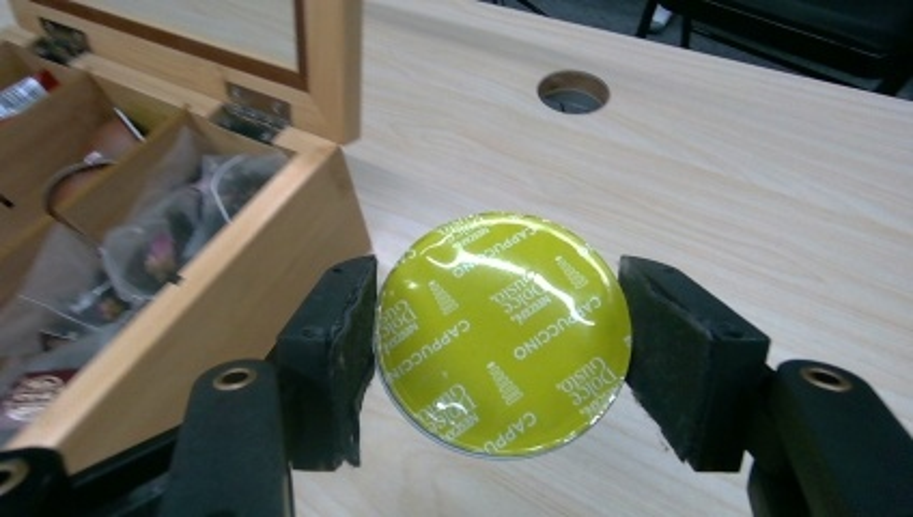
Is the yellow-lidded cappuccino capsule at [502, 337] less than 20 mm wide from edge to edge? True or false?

False

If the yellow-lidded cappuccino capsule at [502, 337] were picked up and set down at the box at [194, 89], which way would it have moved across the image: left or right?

Left

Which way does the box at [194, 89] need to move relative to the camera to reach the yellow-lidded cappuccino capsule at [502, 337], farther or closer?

Closer

